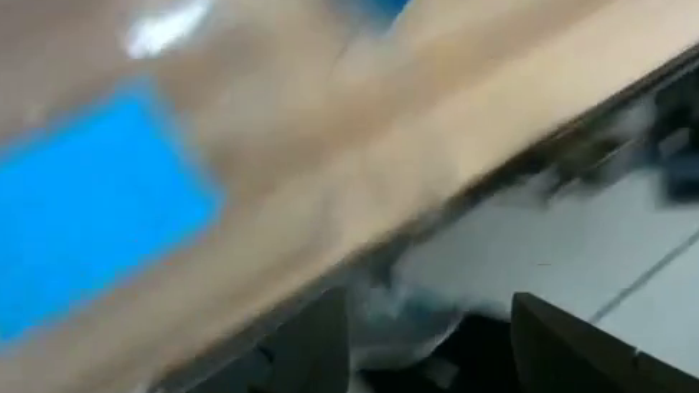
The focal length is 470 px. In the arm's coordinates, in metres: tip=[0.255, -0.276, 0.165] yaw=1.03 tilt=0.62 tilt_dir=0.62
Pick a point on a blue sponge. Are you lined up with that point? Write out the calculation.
Blue sponge: pixel (61, 233)
Where the gripper would land, going straight down: (239, 121)
Gap right in the picture ≈ -0.083 m
Gap up in the picture ≈ -0.030 m
Picture right, in the arm's axes = (cos(yaw), sin(yaw)) = (cos(1.03), sin(1.03)) = (0.515, 0.857)
Picture up, in the arm's axes = (-sin(yaw), cos(yaw)) = (-0.857, 0.515)
Move = gap right × picture right + gap up × picture up = -0.083 × (0.515, 0.857) + (-0.030) × (-0.857, 0.515) = (-0.017, -0.087) m
New position = tip + move = (0.255, -0.276) + (-0.017, -0.087) = (0.238, -0.363) m
Distance to move = √((-0.017)² + (-0.087)²) = 0.089 m
Lined up (within 0.02 m)? 0.089 ≥ 0.02, so no
